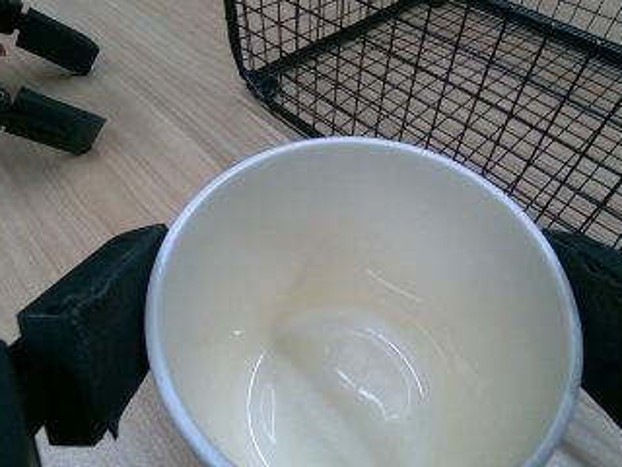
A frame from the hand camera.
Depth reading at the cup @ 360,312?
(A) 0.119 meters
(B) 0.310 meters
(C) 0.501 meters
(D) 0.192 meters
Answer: A
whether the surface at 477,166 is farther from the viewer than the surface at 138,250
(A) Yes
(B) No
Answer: A
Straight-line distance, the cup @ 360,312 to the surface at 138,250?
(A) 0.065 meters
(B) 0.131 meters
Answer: A
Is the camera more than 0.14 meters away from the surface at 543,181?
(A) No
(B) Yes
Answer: B
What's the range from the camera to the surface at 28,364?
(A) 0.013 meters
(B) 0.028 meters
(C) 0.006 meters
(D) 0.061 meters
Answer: D
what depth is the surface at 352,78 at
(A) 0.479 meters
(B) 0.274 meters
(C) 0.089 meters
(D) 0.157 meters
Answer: B
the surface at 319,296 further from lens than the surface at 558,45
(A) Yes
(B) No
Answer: B
